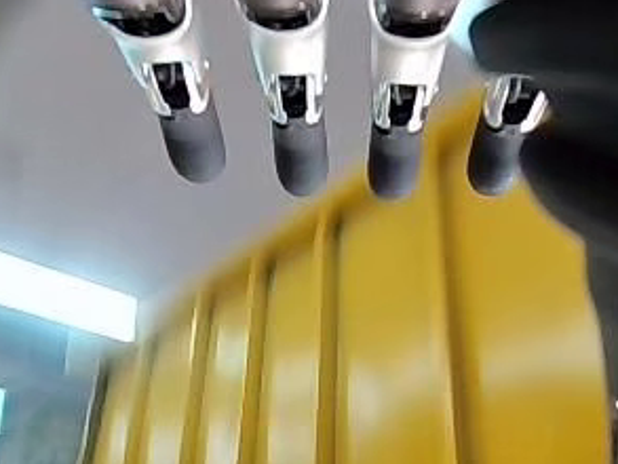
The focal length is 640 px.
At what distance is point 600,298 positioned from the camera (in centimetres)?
7.8

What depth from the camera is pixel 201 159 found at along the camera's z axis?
0.180 metres

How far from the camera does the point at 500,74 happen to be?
68mm

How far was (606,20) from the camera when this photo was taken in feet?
0.174

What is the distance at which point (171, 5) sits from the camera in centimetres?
13.2

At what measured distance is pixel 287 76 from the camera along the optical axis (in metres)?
0.158
